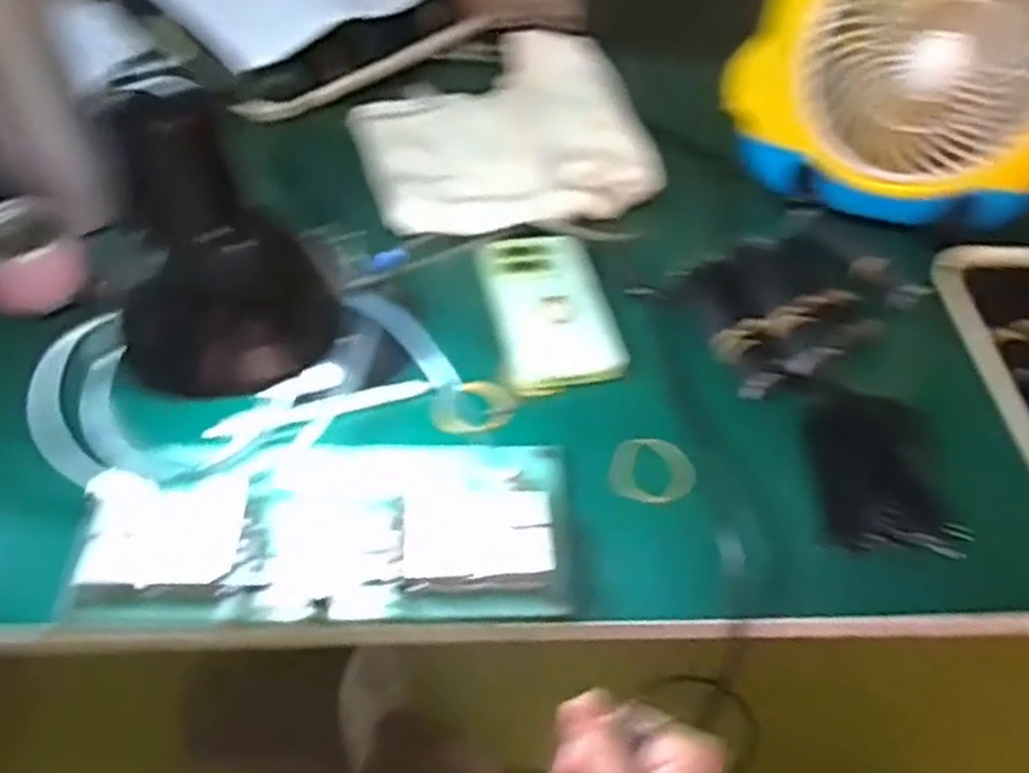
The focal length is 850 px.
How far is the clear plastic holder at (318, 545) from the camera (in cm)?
48.7
